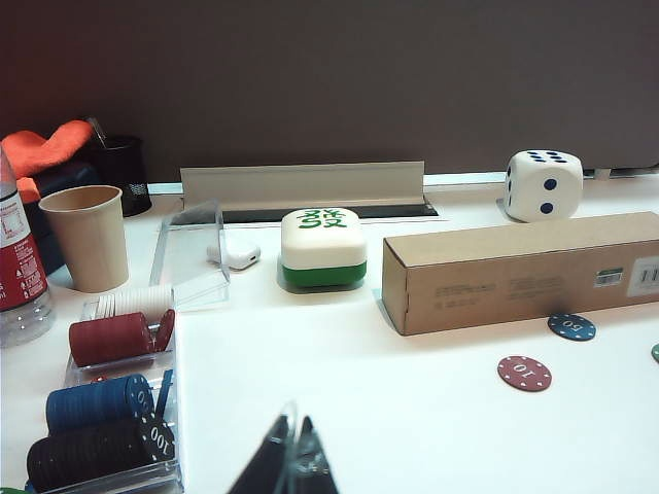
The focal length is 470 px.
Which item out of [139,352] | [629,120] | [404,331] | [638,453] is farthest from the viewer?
[629,120]

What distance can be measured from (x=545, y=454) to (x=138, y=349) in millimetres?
293

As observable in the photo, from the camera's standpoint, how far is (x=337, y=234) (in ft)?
1.501

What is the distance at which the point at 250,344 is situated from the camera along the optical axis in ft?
1.309

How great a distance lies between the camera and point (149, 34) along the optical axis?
25.05 inches

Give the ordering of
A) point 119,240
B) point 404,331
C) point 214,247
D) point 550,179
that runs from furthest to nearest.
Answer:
point 550,179 → point 214,247 → point 119,240 → point 404,331

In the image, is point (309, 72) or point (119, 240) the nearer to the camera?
point (119, 240)

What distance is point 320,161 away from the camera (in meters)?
0.740

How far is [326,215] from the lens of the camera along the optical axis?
1.627 feet

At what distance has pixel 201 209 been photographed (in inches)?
27.09

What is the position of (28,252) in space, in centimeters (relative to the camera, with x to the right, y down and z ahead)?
(-25.9, 0.4, 39.3)

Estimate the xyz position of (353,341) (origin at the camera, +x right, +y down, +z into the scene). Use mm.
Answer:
(13, 79, 399)

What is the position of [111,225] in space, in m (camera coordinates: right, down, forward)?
(-0.226, -0.022, 0.468)

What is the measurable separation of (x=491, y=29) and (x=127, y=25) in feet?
1.643

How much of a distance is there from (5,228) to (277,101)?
1.362 ft

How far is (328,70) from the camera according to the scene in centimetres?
67.5

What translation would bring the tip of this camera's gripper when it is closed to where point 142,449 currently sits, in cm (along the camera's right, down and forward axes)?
(-9.8, 7.2, 16.2)

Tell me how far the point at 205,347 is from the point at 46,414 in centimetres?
13.2

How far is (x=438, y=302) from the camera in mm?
397

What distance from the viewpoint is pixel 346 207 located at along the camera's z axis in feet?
2.295

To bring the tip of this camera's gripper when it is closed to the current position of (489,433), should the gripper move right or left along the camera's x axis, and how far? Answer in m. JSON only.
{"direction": "right", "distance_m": 0.108}

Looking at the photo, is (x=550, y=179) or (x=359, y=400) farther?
(x=550, y=179)

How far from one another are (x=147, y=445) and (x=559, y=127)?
72.7 cm

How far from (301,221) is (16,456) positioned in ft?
0.974

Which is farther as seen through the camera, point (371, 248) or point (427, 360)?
point (371, 248)

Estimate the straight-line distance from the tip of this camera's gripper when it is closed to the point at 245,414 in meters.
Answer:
0.251

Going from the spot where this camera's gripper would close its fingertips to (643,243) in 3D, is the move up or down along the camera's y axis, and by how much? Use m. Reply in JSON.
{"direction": "up", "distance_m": 0.042}
